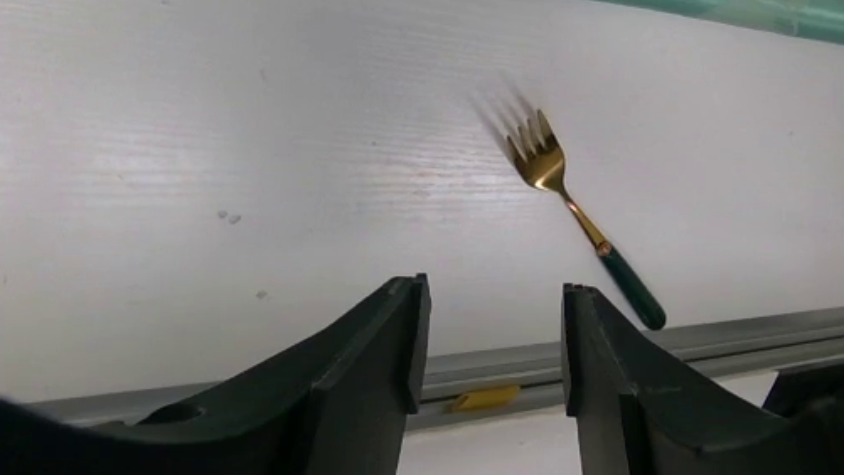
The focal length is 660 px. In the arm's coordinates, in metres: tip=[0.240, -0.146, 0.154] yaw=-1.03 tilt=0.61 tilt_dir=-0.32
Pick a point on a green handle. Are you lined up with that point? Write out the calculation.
Green handle: pixel (630, 285)
Going straight down, the gripper lands at: (333, 108)
Offset right in the picture ~ 0.155 m
Offset up in the picture ~ -0.129 m
Picture right, in the arm's axes = (cos(yaw), sin(yaw)) = (cos(-1.03), sin(-1.03)) = (0.515, -0.857)
Picture up, in the arm's axes = (-sin(yaw), cos(yaw)) = (0.857, 0.515)
Move = offset right * picture right + offset up * picture up = 0.155 * (0.515, -0.857) + (-0.129) * (0.857, 0.515) = (-0.031, -0.199) m
Goal = tip + move = (0.240, -0.146) + (-0.031, -0.199) = (0.209, -0.345) m
Length of the move = sqrt((-0.031)**2 + (-0.199)**2) = 0.201 m
Lined up (within 0.02 m)? 0.201 >= 0.02, so no
